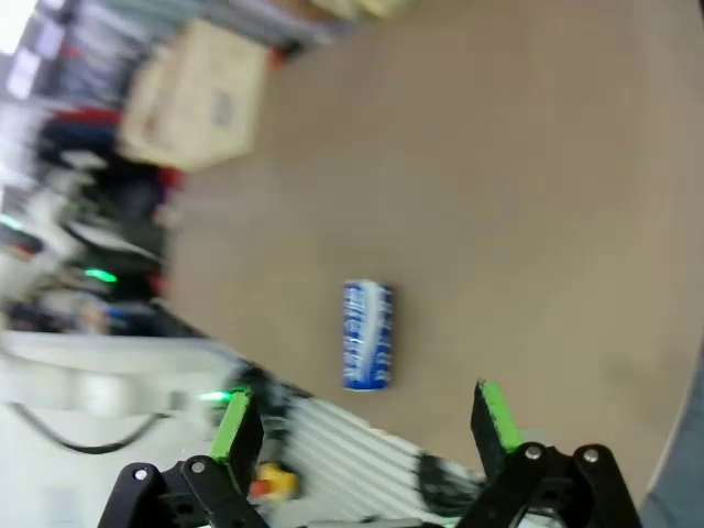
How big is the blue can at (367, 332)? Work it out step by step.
Physical size: about 12.4 cm
Endpoints: (367, 281), (367, 389)
Size in pixels = 389 - 281 = 108 px
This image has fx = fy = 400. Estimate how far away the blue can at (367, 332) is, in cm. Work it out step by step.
Distance = focal length * physical size / size in pixels = 400 * 12.4 / 108 = 45.9 cm
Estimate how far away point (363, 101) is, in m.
0.55
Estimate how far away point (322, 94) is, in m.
0.63
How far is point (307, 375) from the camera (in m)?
0.58
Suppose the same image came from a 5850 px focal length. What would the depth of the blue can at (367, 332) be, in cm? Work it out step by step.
Distance = focal length * physical size / size in pixels = 5850 * 12.4 / 108 = 671.7 cm
